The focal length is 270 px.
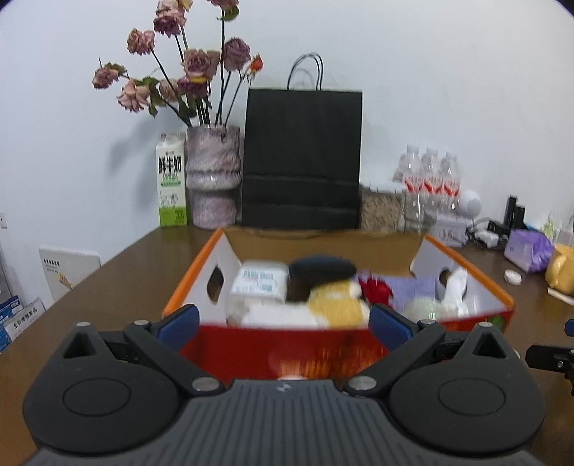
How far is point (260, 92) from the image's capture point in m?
0.531

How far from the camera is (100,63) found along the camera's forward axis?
0.574 metres

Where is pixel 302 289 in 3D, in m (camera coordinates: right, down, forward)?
(0.020, 0.056, 0.298)

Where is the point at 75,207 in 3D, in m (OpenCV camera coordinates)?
(-0.771, -0.120, 0.759)

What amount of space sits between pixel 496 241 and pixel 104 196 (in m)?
1.206

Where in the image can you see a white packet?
(259,283)

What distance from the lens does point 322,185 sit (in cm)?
57.8

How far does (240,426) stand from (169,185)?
2.148ft

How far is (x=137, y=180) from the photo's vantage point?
717 mm

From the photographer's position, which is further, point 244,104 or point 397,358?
point 244,104

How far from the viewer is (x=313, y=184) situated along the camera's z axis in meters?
0.579

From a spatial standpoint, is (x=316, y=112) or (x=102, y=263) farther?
(x=102, y=263)

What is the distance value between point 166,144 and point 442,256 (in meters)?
0.631

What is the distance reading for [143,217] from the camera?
29.70 inches

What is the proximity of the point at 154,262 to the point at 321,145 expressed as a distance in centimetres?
41.4

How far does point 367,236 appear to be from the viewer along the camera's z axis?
0.405m

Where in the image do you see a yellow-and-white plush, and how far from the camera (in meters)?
[323, 308], 0.233 meters

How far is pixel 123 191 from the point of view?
73.1 centimetres

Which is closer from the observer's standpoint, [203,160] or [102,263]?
[203,160]

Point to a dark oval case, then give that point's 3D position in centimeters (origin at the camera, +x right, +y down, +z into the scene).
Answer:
(323, 267), at (4.1, 2.9, 28.5)
